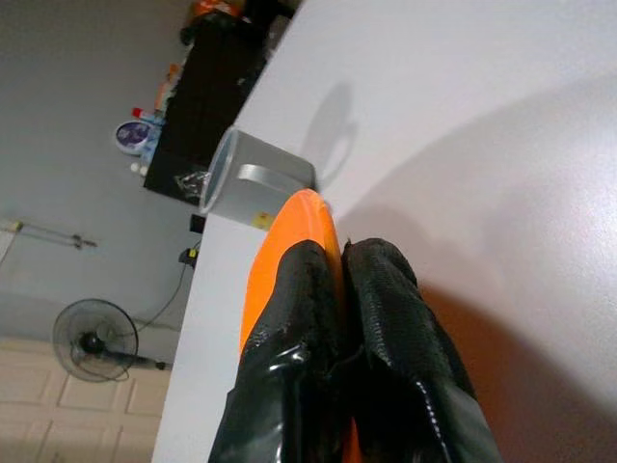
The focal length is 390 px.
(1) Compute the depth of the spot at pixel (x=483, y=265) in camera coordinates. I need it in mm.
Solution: 159 mm
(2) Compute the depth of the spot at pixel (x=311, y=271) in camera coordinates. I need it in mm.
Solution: 77 mm
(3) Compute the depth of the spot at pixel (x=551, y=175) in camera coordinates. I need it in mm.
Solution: 143 mm
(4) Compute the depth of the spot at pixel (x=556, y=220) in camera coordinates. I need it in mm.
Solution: 135 mm
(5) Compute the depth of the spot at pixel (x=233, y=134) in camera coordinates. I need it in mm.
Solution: 342 mm
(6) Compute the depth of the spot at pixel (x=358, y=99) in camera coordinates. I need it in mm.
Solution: 330 mm
